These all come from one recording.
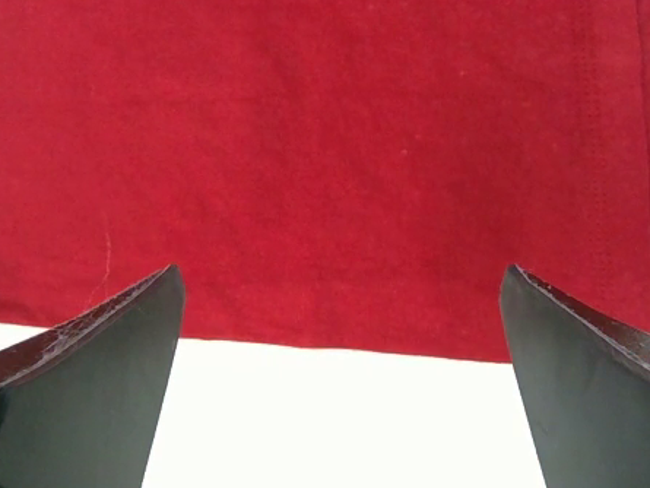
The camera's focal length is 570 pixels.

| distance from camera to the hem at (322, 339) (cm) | 28.0 |
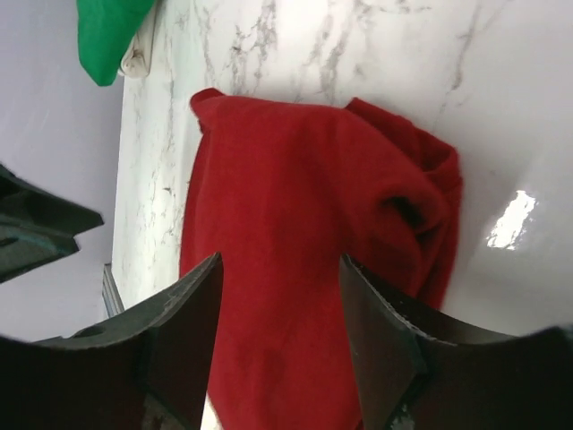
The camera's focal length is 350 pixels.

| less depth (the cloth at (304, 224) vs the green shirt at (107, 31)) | cloth |
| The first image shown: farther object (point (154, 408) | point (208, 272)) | point (208, 272) |
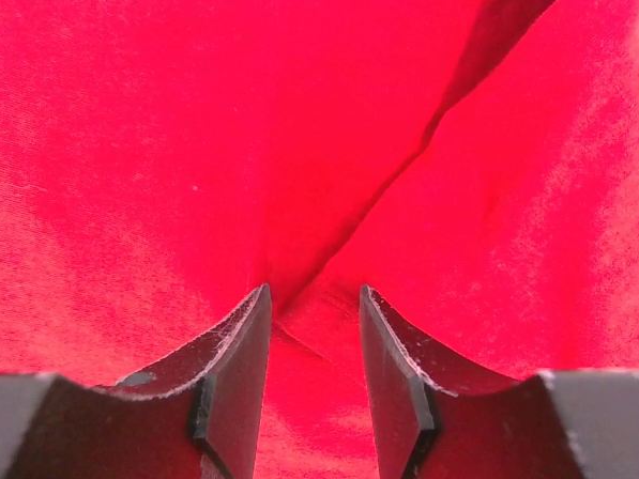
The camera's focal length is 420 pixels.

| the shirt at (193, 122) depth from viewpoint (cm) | 13.5 |
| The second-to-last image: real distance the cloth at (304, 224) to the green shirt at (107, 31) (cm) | 40.8 |
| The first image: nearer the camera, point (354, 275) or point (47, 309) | point (354, 275) |
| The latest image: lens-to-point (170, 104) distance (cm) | 13.3 |
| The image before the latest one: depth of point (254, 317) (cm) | 17.8 |
